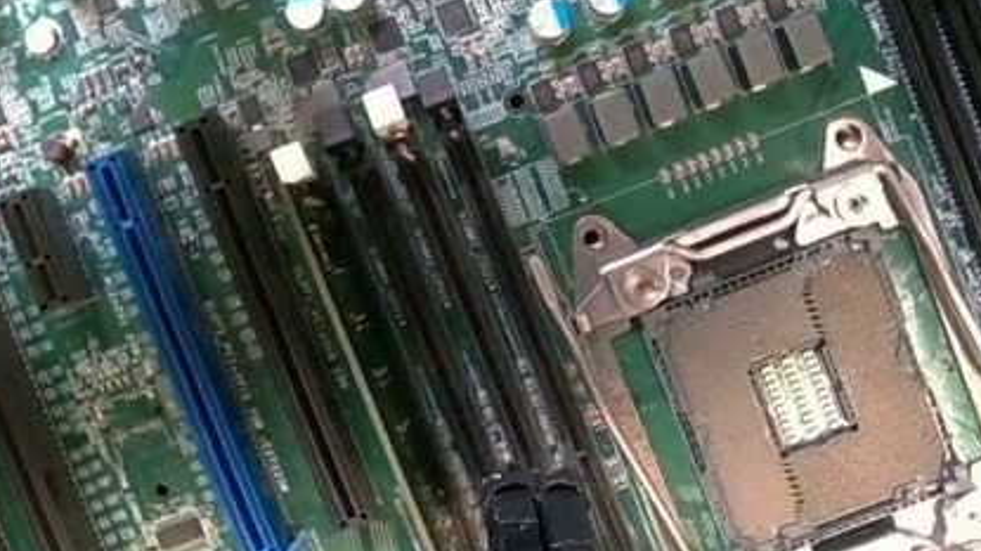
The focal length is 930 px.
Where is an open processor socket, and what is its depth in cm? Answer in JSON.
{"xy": [795, 377], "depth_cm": 19.4}
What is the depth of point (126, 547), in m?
0.203
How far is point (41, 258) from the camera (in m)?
0.190
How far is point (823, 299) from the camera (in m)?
0.192
